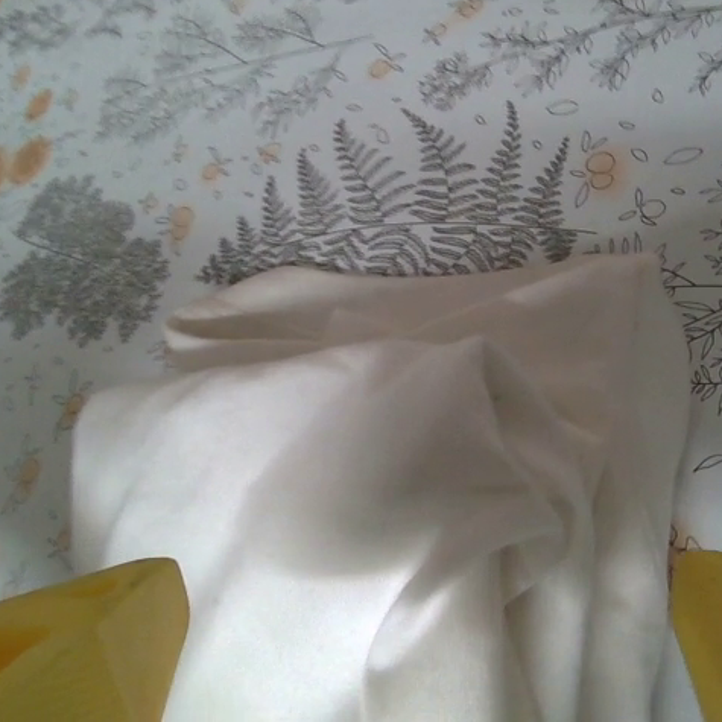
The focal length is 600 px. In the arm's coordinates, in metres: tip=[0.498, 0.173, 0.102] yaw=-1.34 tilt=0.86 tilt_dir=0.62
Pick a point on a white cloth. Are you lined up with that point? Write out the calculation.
White cloth: at (403, 479)
Going straight down, the gripper lands at: (514, 576)
Error right in the image ≈ -0.020 m
Error up in the image ≈ 0.022 m
Image right, in the arm's axes = (cos(yaw), sin(yaw)) = (cos(-1.34), sin(-1.34)) = (0.229, -0.973)
Image up, in the arm's axes = (-sin(yaw), cos(yaw)) = (0.973, 0.229)
Move = error right · image right + error up · image up = -0.020 · (0.229, -0.973) + 0.022 · (0.973, 0.229) = (0.017, 0.024) m
Goal = tip + move = (0.498, 0.173) + (0.017, 0.024) = (0.515, 0.197) m
Length of the move = √(0.017² + 0.024²) = 0.029 m
Lined up (within 0.02 m)? 0.029 ≥ 0.02, so no
